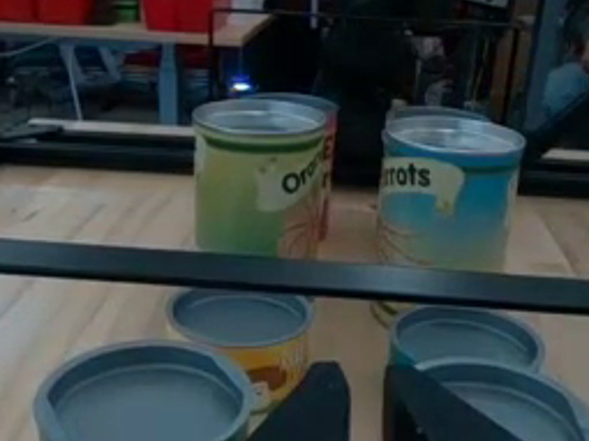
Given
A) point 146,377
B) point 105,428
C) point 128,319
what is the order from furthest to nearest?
point 128,319 → point 146,377 → point 105,428

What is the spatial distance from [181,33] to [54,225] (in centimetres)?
177.6

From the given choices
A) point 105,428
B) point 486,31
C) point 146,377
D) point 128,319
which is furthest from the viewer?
point 486,31

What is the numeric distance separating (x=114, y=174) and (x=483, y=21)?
0.392 meters

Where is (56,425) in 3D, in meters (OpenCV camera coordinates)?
(-0.066, 0.057, 0.205)

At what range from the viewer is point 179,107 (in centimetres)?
271.8

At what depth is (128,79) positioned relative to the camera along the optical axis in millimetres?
3817

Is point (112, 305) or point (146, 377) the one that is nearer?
point (146, 377)

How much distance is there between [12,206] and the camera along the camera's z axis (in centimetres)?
66.1

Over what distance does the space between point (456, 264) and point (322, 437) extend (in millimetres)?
303

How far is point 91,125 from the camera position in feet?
2.936

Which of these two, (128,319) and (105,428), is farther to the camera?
(128,319)

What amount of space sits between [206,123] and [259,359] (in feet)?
0.425

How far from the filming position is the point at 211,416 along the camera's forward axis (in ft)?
0.720

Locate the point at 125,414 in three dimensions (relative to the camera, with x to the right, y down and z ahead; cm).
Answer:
(-4.9, 5.7, 21.6)

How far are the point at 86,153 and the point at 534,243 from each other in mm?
454

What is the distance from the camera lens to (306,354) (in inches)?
12.82

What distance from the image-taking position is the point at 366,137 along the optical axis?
0.716m

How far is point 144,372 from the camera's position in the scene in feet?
0.768

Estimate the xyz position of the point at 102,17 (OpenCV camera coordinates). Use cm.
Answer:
(-59.6, -62.9, 238.7)

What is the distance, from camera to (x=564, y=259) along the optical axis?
597 mm

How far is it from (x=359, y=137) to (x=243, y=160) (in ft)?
1.207
